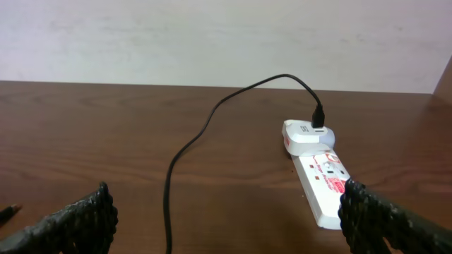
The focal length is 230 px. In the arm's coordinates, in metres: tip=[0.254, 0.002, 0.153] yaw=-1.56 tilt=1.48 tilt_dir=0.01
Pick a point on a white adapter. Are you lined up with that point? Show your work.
White adapter: at (323, 176)
Going straight down, the gripper lands: below the picture
Error right in the picture ≈ 0.133 m
Error up in the picture ≈ 0.168 m
Picture right, in the arm's axes = (cos(yaw), sin(yaw)) = (cos(-1.56), sin(-1.56)) = (0.011, -1.000)
Picture up, in the arm's axes = (-sin(yaw), cos(yaw)) = (1.000, 0.011)
Move = error right × picture right + error up × picture up = 0.133 × (0.011, -1.000) + 0.168 × (1.000, 0.011) = (0.169, -0.131) m
New position = tip + move = (0.254, 0.002) + (0.169, -0.131) = (0.423, -0.129) m
Length of the move = √(0.169² + (-0.131)²) = 0.214 m
Lined up (within 0.02 m)? 0.214 ≥ 0.02, so no
